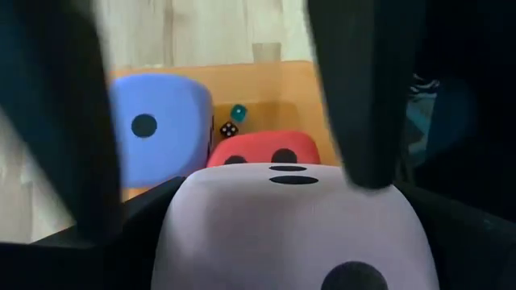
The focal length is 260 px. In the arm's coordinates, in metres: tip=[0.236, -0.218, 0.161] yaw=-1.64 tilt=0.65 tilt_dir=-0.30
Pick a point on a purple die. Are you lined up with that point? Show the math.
Purple die: at (157, 128)
Going straight down, the gripper lands at: (284, 192)
Offset right in the picture ≈ -0.072 m
Offset up in the picture ≈ 0.053 m
Picture right, in the arm's axes = (cos(yaw), sin(yaw)) = (cos(-1.64), sin(-1.64)) = (-0.069, -0.998)
Picture up, in the arm's axes = (-sin(yaw), cos(yaw)) = (0.998, -0.069)
Move = offset right × picture right + offset up × picture up = -0.072 × (-0.069, -0.998) + 0.053 × (0.998, -0.069) = (0.058, 0.068) m
Target = tip + move = (0.236, -0.218) + (0.058, 0.068) = (0.294, -0.150) m
Length of the move = √(0.058² + 0.068²) = 0.089 m
Lined up (within 0.02 m)? 0.089 ≥ 0.02, so no
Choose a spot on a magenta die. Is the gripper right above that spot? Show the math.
Magenta die: at (262, 151)
Going straight down, the gripper lands at: (284, 192)
Offset right in the picture ≈ 0.004 m
Offset up in the picture ≈ 0.037 m
Picture right, in the arm's axes = (cos(yaw), sin(yaw)) = (cos(-1.64), sin(-1.64)) = (-0.069, -0.998)
Picture up, in the arm's axes = (-sin(yaw), cos(yaw)) = (0.998, -0.069)
Move = offset right × picture right + offset up × picture up = 0.004 × (-0.069, -0.998) + 0.037 × (0.998, -0.069) = (0.037, -0.007) m
Target = tip + move = (0.236, -0.218) + (0.037, -0.007) = (0.273, -0.225) m
Length of the move = √(0.037² + (-0.007)²) = 0.038 m
Lined up (within 0.02 m)? 0.038 ≥ 0.02, so no
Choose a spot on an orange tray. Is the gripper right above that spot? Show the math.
Orange tray: at (266, 84)
Going straight down, the gripper lands at: (284, 192)
Offset right in the picture ≈ 0.022 m, ignoring height (the point only appears left of the landing spot because of the viewpoint)
Offset up in the picture ≈ 0.135 m
Picture right, in the arm's axes = (cos(yaw), sin(yaw)) = (cos(-1.64), sin(-1.64)) = (-0.069, -0.998)
Picture up, in the arm's axes = (-sin(yaw), cos(yaw)) = (0.998, -0.069)
Move = offset right × picture right + offset up × picture up = 0.022 × (-0.069, -0.998) + 0.135 × (0.998, -0.069) = (0.133, -0.031) m
Target = tip + move = (0.236, -0.218) + (0.133, -0.031) = (0.369, -0.249) m
Length of the move = √(0.133² + (-0.031)²) = 0.137 m
Lined up (within 0.02 m)? 0.137 ≥ 0.02, so no
